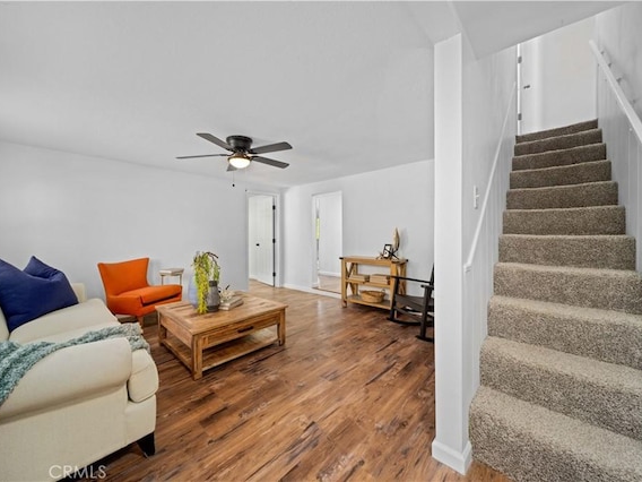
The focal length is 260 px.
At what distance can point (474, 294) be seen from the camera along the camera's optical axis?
150 centimetres

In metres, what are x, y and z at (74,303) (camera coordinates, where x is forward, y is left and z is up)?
(2.35, 2.36, -0.60)

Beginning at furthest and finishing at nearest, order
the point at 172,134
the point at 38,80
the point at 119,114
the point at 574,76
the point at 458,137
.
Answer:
the point at 574,76 → the point at 172,134 → the point at 119,114 → the point at 38,80 → the point at 458,137

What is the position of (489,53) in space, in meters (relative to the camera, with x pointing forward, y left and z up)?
(1.59, -0.99, 1.11)

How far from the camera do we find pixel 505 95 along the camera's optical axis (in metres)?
2.55

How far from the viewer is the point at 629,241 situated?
169cm

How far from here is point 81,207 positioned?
3.25 m

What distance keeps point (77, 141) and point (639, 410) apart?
4.82 metres

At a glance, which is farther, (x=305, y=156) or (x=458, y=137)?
(x=305, y=156)

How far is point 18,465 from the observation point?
0.98 m

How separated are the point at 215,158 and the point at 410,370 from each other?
3.39 metres

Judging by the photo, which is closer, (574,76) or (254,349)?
(254,349)

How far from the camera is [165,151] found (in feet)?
10.5

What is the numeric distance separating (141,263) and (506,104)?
464cm

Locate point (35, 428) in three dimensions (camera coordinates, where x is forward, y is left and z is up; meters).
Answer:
(1.01, 1.18, -0.77)

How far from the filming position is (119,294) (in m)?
3.10

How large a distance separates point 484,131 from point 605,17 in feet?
5.48

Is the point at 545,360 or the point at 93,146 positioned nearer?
the point at 545,360

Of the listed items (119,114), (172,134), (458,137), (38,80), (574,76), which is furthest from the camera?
(574,76)

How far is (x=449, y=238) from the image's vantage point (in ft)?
4.41

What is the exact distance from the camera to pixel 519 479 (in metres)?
1.27

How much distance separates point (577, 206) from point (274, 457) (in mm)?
2794

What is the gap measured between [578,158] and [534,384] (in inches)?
85.1
